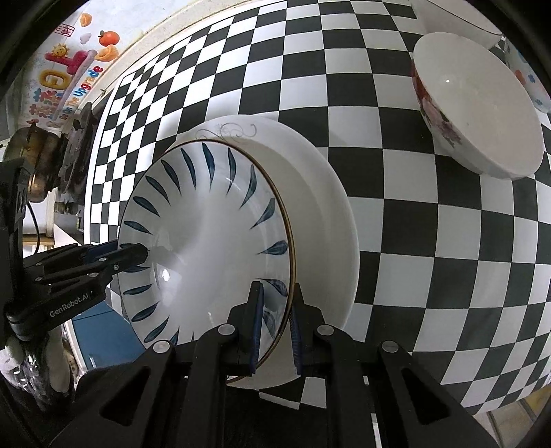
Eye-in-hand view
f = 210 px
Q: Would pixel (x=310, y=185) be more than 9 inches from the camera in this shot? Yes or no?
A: no
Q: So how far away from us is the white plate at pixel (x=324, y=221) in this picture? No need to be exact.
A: Roughly 4 inches.
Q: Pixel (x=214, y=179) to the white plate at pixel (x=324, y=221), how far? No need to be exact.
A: 3 inches or so.
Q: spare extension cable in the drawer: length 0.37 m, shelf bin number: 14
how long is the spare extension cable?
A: The spare extension cable is 0.37 m long.
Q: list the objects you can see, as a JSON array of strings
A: ["checkered table", "white bowl with blue marks", "white plate", "white bowl at the upper right", "partly visible white dish at the top right", "colorful printed item", "black gripper parts"]
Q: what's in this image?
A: A gripper is at a white bowl with blue leaf-like marks, tilted on a white plate on a black and white checkered table.
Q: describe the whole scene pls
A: A wrist or gripper camera looks down at a round table with a black and white checkered top. Black gripper parts reach in from the left and bottom around a white bowl with blue marks and a brown rim, which is tilted over a white plate. More white dishes sit at the upper right, and there's a colorful printed item at the upper left.
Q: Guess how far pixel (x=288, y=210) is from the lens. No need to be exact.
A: About 5 inches from the camera.
